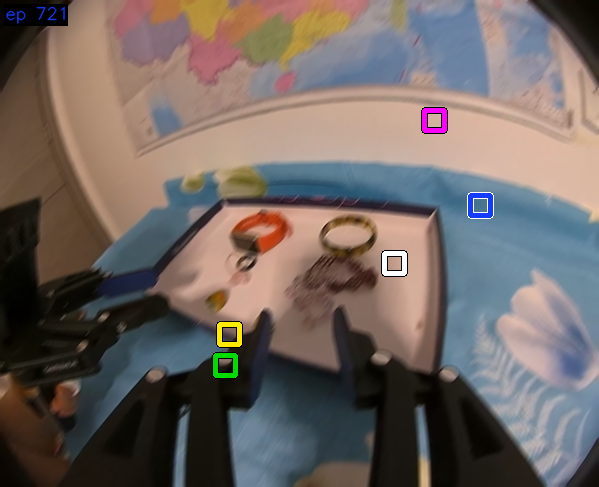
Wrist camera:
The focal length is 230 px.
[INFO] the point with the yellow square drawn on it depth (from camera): 16cm
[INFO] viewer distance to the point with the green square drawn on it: 7cm
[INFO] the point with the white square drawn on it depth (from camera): 21cm
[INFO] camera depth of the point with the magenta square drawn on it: 21cm
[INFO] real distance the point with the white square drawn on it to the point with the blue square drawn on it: 16cm
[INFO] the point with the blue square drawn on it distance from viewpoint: 23cm
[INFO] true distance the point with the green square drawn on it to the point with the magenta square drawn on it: 32cm
